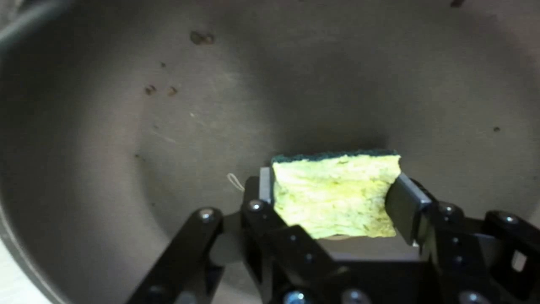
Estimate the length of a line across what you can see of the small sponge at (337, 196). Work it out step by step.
Physical span: about 4.4 cm
Endpoints: (336, 153), (338, 235)
Span in the image = sqrt((338 - 336)^2 + (235 - 153)^2) = 82 px
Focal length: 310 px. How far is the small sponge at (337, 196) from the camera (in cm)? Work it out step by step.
Depth = focal length * physical span / span in the image = 310 * 4.4 / 82 = 16.6 cm
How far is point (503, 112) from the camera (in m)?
0.145
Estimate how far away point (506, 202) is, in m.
0.173
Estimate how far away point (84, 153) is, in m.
0.174
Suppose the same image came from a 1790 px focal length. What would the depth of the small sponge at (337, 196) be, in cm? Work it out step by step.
Depth = focal length * physical span / span in the image = 1790 * 4.4 / 82 = 96.0 cm
